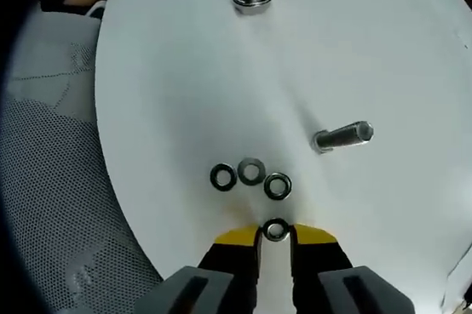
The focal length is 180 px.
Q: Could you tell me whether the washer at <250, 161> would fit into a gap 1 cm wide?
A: no
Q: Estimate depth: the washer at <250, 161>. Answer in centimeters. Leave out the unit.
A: 13.1
